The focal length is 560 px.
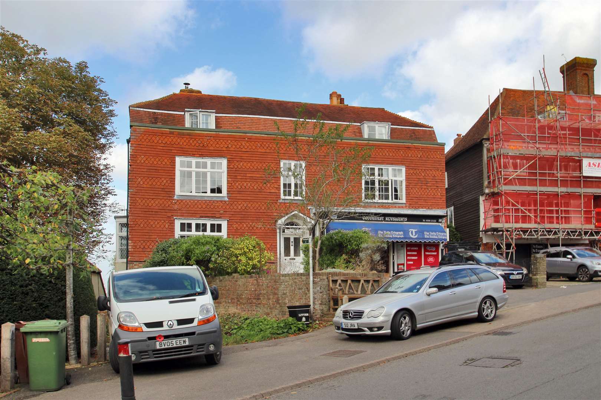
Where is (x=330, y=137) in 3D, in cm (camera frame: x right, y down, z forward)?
(103, -216, 1942)

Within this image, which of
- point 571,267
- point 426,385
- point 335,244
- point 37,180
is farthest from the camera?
point 571,267

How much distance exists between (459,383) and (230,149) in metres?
20.2

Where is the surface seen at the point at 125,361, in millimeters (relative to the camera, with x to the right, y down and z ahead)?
(-1765, 1630, 5660)

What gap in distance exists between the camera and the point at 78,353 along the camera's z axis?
477 inches

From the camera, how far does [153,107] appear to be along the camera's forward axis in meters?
27.1

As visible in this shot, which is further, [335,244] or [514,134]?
[514,134]

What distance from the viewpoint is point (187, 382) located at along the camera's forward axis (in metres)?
9.16

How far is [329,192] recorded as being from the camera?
1889cm

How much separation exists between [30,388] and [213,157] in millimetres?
18049

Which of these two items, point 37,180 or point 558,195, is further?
point 558,195

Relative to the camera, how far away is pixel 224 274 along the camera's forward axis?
19891 millimetres

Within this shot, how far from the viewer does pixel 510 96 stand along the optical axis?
36.5 metres

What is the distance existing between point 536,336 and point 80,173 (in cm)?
2245

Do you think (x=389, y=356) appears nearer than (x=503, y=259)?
Yes

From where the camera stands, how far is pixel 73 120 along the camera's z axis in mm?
28188

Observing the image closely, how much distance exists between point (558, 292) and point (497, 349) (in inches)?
385

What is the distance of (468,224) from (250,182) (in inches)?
598

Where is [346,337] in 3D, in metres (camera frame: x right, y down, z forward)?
(1.09, 3.24, 13.22)

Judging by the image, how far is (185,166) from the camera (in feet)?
85.6

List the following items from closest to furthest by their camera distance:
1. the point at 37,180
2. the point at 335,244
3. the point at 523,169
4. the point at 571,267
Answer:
the point at 37,180 < the point at 335,244 < the point at 571,267 < the point at 523,169

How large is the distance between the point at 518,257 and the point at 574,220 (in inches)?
159

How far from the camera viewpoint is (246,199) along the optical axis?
2655 centimetres
